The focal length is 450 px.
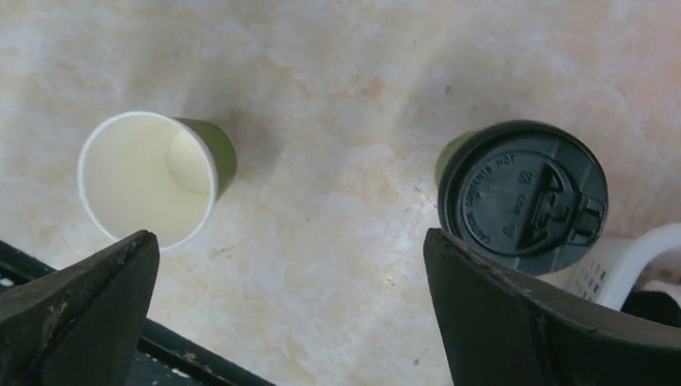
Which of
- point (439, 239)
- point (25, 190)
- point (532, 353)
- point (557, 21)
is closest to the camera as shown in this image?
point (532, 353)

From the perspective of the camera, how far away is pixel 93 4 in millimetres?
348

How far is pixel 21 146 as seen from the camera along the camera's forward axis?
0.38 meters

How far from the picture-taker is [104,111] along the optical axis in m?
0.37

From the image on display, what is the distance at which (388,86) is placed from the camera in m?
0.36

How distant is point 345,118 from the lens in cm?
36.3

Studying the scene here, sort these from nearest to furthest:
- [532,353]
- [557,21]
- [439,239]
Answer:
[532,353] < [439,239] < [557,21]

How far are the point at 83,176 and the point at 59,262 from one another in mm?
185

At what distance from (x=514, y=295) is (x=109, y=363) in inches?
3.76

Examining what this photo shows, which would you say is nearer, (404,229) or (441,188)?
(441,188)

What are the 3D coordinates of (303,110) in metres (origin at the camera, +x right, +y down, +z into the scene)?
(-0.030, -0.068, 0.362)

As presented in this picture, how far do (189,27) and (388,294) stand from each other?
279 mm

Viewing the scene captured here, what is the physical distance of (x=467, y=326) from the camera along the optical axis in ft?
0.38

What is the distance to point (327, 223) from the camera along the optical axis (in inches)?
15.05

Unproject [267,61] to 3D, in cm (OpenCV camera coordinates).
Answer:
(-5.9, -10.6, 35.5)

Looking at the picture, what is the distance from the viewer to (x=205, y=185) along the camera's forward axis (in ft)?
1.24

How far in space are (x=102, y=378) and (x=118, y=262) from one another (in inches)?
1.08

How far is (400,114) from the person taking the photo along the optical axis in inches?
14.22

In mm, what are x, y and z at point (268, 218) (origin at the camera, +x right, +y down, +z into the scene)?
(-62, 22, 383)

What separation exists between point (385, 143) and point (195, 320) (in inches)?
9.27

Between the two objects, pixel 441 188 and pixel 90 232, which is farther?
pixel 90 232

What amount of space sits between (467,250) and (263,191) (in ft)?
0.90

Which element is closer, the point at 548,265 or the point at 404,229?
the point at 548,265
